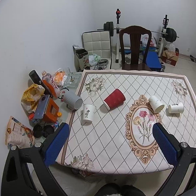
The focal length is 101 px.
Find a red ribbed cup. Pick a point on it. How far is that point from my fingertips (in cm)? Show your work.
Where the fingertips would meet: at (110, 119), depth ≈ 13.1 cm
Red ribbed cup: at (114, 99), depth ≈ 53.3 cm
Ahead = object depth − fingertip depth = 53.3 − 13.1 = 40.2 cm
Right of the fingertips ≈ 2.3 cm
Down from the fingertips ≈ -0.4 cm
Distance = √(ahead² + right² + down²) = √(40.2² + 2.3² + (-0.4)²) = 40.3 cm
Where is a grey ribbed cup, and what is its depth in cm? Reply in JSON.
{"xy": [73, 100], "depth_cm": 52.6}
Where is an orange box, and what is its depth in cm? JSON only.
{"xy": [50, 108], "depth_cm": 48.8}
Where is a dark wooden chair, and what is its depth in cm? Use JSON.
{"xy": [134, 47], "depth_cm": 116.0}
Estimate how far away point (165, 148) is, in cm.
7.9
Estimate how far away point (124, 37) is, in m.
2.040
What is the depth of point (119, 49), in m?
2.279
